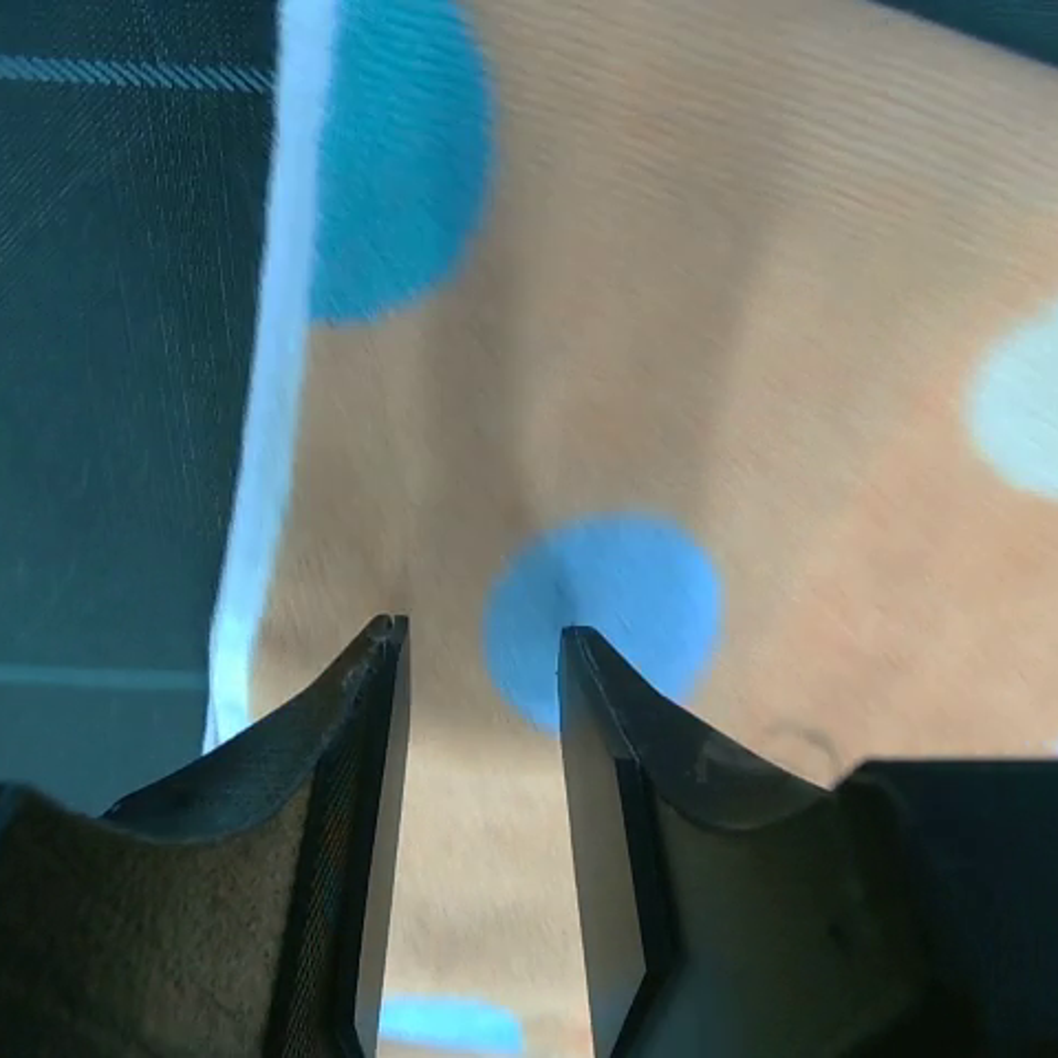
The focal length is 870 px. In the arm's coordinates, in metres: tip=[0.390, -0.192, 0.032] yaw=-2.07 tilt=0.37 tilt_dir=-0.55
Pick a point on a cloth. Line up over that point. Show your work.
Cloth: pixel (757, 331)
Where the gripper would land: (482, 594)
Gap right in the image ~ 0.043 m
Gap up in the image ~ 0.051 m
Image right, in the arm's axes = (cos(yaw), sin(yaw)) = (cos(-2.07), sin(-2.07)) = (-0.479, -0.878)
Image up, in the arm's axes = (-sin(yaw), cos(yaw)) = (0.878, -0.479)
Move = gap right * image right + gap up * image up = 0.043 * (-0.479, -0.878) + 0.051 * (0.878, -0.479) = (0.024, -0.062) m
Goal = tip + move = (0.390, -0.192) + (0.024, -0.062) = (0.414, -0.254) m
Length of the move = sqrt(0.024**2 + (-0.062)**2) = 0.066 m
Already lined up (within 0.02 m)? 0.066 >= 0.02, so no
